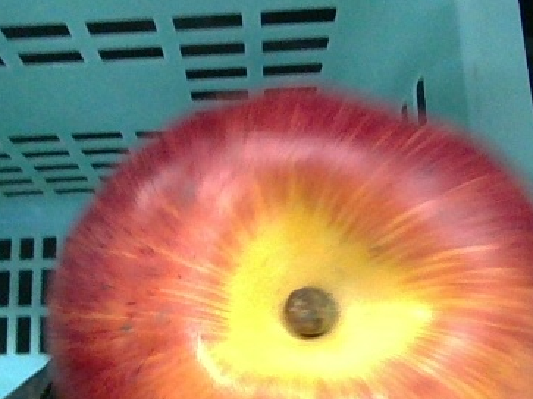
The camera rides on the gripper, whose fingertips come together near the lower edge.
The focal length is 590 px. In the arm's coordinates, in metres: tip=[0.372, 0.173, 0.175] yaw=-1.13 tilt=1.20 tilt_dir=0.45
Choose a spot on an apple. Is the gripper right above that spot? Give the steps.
Apple: at (306, 333)
Spot straight below the gripper: (300, 381)
Error right in the picture ≈ -0.002 m
Error up in the picture ≈ -0.007 m (measured in the arm's xy plane; from this camera angle, the point appears above the landing spot)
Picture right, in the arm's axes = (cos(yaw), sin(yaw)) = (cos(-1.13), sin(-1.13)) = (0.427, -0.904)
Picture up, in the arm's axes = (-sin(yaw), cos(yaw)) = (0.904, 0.427)
Move = error right · picture right + error up · picture up = -0.002 · (0.427, -0.904) + (-0.007) · (0.904, 0.427) = (-0.007, -0.001) m
Target = tip + move = (0.372, 0.173) + (-0.007, -0.001) = (0.365, 0.172) m
Length of the move = √((-0.007)² + (-0.001)²) = 0.007 m
Lined up (within 0.02 m)? 0.007 < 0.02, so yes
